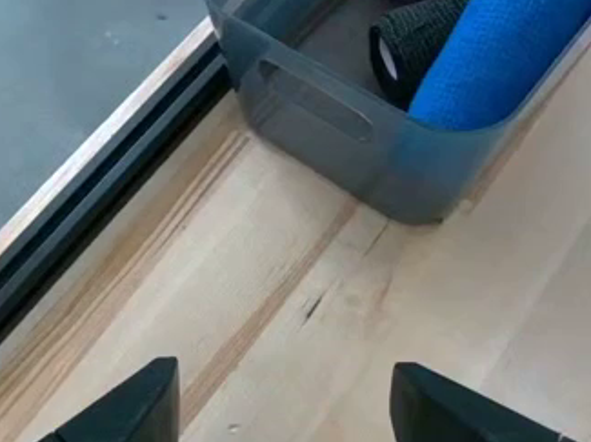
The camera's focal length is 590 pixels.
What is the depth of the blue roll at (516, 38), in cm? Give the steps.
Real size ≈ 4.3 cm
Edge pixels: (471, 0), (549, 65)
Size in pixels = √((549 − 471)² + (65 − 0)²) = 102 px
Depth = focal length × real size ÷ size in pixels = 590 × 4.3 ÷ 102 = 24.9 cm
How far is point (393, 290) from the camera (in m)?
0.265
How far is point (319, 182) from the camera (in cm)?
29.0
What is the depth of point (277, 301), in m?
0.270
